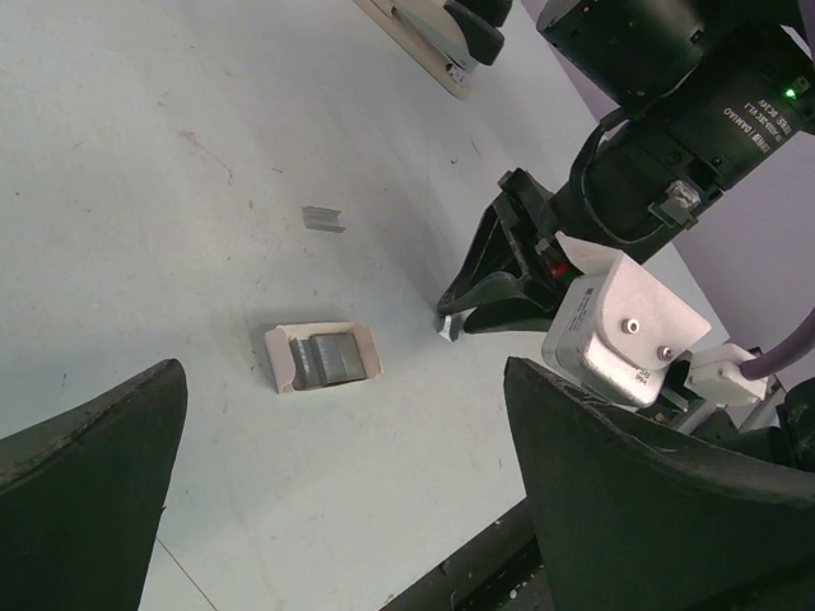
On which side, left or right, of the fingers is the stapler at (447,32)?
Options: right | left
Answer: right
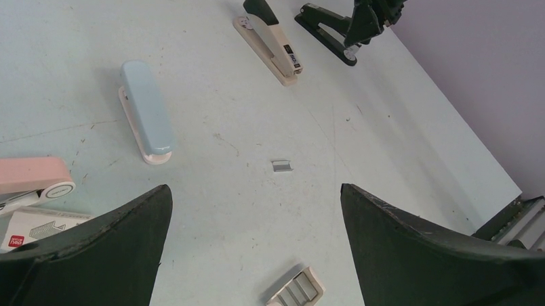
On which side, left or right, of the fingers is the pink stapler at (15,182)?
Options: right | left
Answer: left
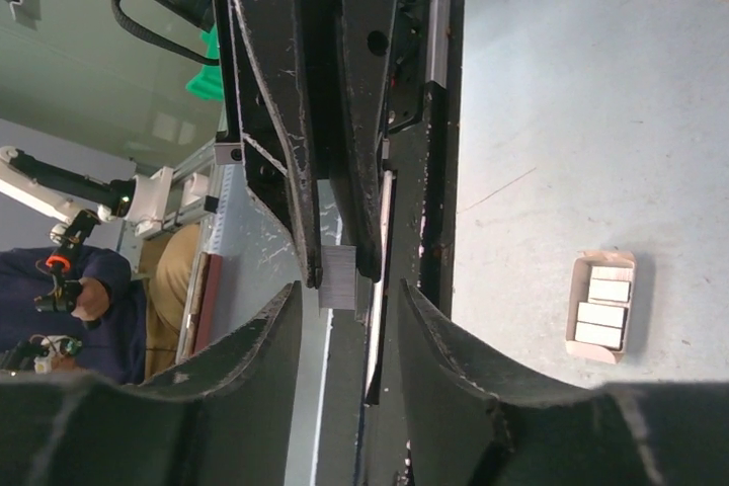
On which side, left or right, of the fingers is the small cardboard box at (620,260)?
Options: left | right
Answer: right
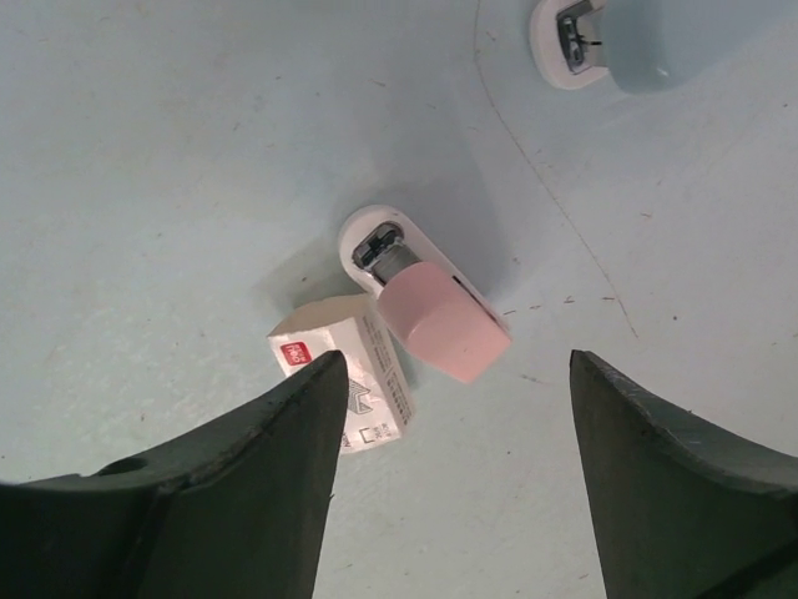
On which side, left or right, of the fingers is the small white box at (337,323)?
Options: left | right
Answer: left
